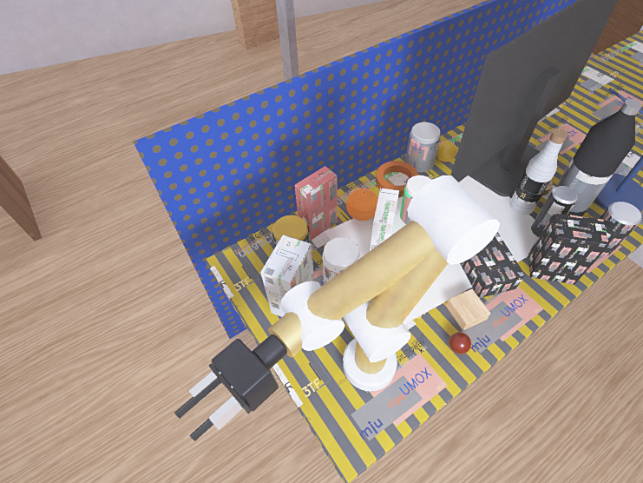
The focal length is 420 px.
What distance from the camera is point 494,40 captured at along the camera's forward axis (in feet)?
5.032

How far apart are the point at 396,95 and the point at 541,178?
0.635 m

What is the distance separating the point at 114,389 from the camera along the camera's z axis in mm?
1757

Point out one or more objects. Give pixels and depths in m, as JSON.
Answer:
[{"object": "can", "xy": [554, 204], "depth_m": 0.918}, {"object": "bottle", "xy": [538, 175], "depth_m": 0.948}, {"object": "monitor", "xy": [528, 89], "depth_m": 0.942}, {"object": "ball", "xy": [446, 151], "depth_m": 1.133}]

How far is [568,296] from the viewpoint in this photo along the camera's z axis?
2.991 feet

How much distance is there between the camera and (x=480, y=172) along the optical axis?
3.714 feet

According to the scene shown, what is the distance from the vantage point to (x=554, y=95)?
109.2 cm

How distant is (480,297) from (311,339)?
437mm

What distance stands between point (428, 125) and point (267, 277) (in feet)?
2.014

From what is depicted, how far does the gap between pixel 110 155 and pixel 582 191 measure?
2.579 metres

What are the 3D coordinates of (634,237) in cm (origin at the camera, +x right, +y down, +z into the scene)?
(75.2, -0.9, 100.2)

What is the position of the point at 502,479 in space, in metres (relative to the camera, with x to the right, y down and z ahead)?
(0.658, 0.865, 1.519)

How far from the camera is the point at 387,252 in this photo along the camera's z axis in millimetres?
572

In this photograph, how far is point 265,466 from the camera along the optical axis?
1.569 meters

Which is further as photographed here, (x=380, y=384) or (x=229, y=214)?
(x=229, y=214)

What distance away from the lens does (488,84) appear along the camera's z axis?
790mm

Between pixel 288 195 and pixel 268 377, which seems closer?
pixel 268 377

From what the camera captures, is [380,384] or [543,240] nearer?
[380,384]
